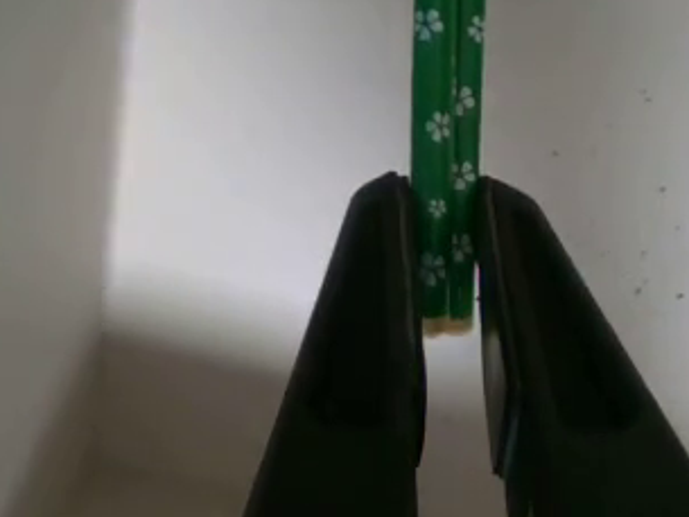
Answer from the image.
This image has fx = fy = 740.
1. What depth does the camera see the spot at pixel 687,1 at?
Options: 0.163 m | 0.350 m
0.163 m
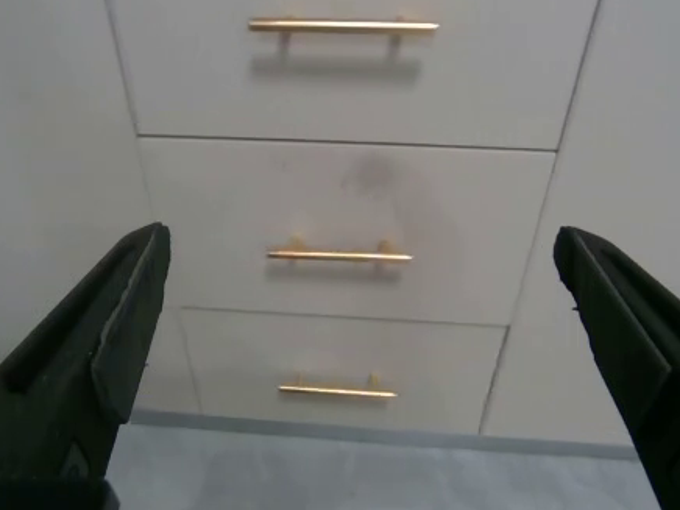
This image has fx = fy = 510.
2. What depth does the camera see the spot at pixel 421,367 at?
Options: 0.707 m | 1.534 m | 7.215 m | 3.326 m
0.707 m
